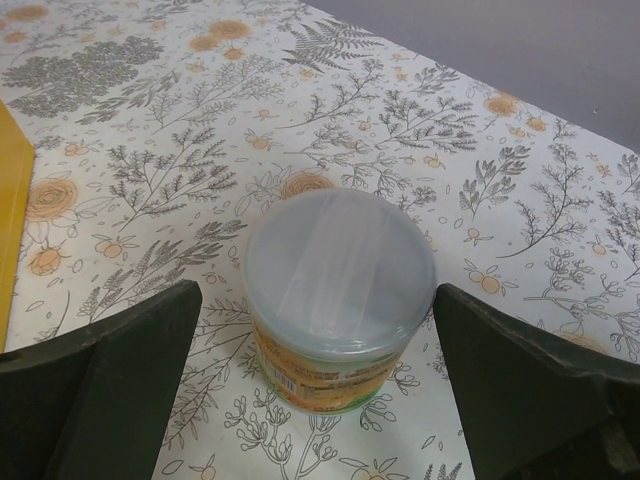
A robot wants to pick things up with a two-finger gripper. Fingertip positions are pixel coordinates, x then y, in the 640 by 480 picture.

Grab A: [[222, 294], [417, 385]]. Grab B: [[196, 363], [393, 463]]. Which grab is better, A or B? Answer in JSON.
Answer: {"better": "A", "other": "slips"}

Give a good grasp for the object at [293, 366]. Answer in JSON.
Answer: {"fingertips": [[234, 279], [436, 317]]}

